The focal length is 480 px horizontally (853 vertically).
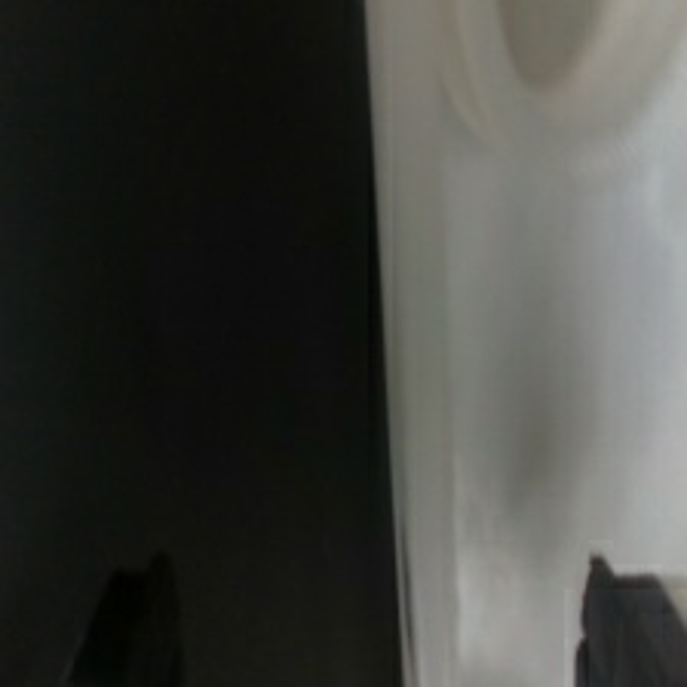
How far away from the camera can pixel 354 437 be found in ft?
0.329

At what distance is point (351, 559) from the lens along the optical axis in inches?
4.17

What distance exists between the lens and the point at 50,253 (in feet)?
0.304

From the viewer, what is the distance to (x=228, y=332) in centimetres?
9.6

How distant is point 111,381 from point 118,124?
29 millimetres

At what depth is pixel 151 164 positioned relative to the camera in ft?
0.296

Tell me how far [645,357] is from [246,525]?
0.085 meters

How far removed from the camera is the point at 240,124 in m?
0.089

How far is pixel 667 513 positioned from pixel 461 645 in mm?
47

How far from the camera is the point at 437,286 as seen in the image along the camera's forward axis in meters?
0.094

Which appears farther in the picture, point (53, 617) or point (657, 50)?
point (53, 617)

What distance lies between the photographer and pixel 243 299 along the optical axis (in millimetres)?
95

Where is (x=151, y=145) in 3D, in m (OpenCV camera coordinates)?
(-0.036, -0.020, 0.089)

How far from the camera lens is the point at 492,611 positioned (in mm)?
108

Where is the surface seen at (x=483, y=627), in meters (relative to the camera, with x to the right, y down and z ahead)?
(0.030, 0.037, 0.109)

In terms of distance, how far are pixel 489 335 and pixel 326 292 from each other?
33 mm

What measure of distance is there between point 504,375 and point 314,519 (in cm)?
4.3

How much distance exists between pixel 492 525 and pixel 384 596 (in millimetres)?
25

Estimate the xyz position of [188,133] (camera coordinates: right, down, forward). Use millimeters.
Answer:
(-29, -21, 89)
